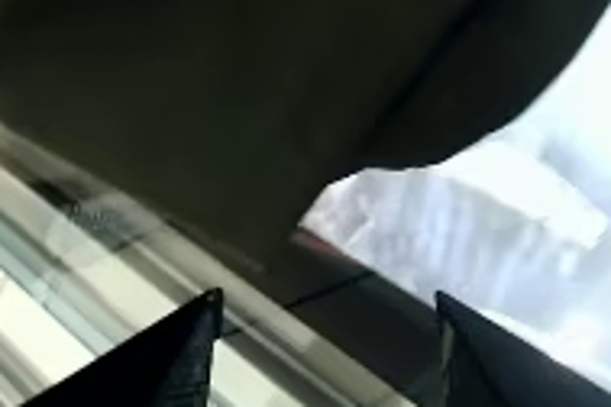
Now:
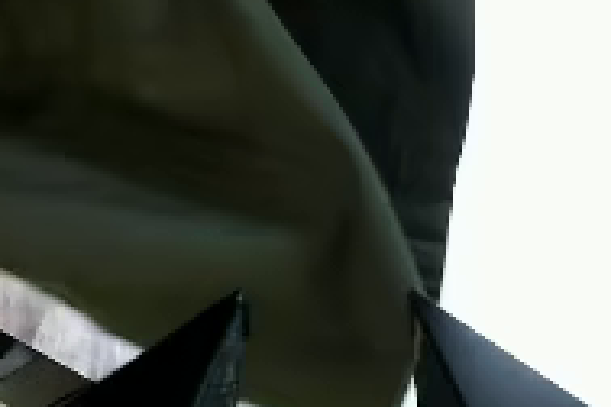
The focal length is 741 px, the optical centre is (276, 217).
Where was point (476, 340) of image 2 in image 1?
on the gripper
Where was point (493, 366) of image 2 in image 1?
on the gripper
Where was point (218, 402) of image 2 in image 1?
on the gripper
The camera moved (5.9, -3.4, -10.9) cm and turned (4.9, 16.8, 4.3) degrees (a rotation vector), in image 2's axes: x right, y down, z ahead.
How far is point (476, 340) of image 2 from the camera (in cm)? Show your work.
In image 1: it moves with the camera, so can't triangulate
Estimated depth: about 14.5 cm
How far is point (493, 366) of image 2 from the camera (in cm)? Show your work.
In image 1: it moves with the camera, so can't triangulate
Estimated depth: about 13.2 cm
